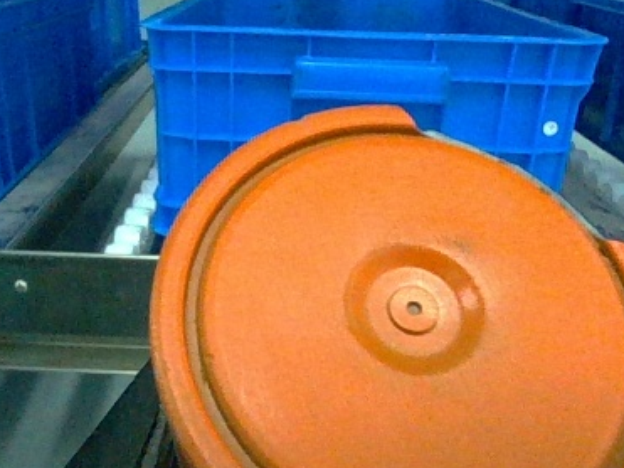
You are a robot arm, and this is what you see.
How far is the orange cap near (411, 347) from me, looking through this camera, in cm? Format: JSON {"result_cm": 6.6}
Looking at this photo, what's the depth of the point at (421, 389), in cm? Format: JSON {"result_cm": 6.5}
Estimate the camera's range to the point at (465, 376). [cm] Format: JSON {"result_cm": 6.6}
